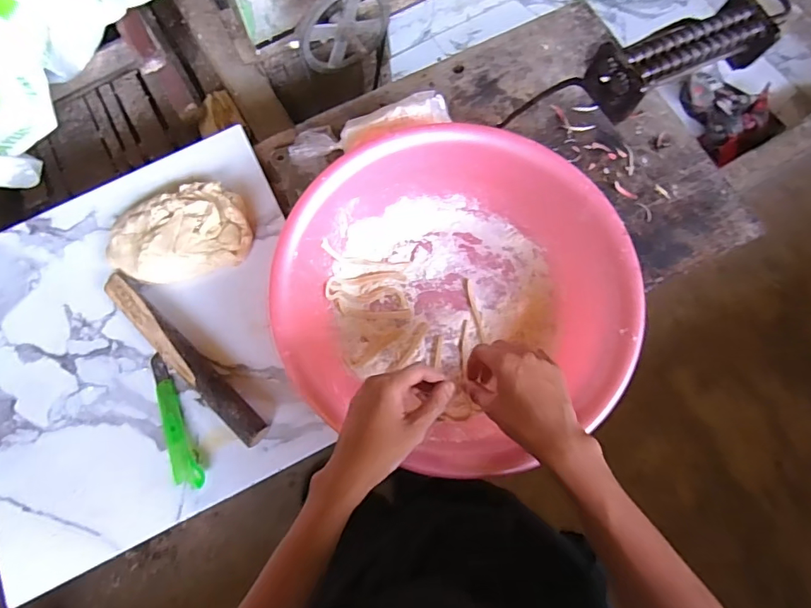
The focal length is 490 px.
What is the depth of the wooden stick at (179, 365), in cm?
62.4
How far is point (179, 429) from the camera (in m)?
0.609
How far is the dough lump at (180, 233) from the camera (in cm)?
66.9
